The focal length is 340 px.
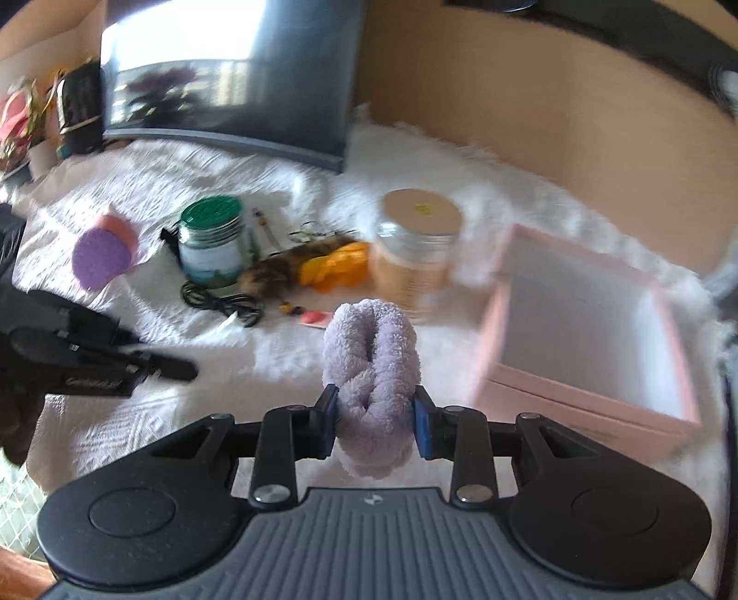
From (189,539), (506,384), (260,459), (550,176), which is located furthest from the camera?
(550,176)

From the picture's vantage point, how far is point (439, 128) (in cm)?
40.0

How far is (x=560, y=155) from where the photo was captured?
1.128ft

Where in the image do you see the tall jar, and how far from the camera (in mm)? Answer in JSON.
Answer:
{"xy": [418, 249], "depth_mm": 259}

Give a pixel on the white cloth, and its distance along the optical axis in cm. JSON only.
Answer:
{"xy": [223, 377], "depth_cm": 26.0}

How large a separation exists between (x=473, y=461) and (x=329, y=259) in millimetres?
263

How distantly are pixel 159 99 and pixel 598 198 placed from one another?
0.709 metres

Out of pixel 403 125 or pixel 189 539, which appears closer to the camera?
pixel 189 539

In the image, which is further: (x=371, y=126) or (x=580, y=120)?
(x=371, y=126)

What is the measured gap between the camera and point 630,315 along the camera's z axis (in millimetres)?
335

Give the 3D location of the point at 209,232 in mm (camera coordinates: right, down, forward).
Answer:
(-148, -70, 281)

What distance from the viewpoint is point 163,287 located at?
324mm

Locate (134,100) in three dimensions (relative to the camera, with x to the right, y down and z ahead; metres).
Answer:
(-0.480, -0.424, 0.471)

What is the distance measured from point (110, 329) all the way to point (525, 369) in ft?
1.138

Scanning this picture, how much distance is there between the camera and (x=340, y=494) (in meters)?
0.056

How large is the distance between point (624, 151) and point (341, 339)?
0.399m

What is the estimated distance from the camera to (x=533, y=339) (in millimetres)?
311

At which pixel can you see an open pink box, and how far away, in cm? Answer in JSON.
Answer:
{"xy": [586, 333], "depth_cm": 32.0}

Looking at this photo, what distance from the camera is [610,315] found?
0.339 m

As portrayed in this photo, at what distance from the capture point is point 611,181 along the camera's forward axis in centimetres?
32.2

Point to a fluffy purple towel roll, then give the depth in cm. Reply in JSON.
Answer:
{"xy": [371, 369], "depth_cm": 12.6}
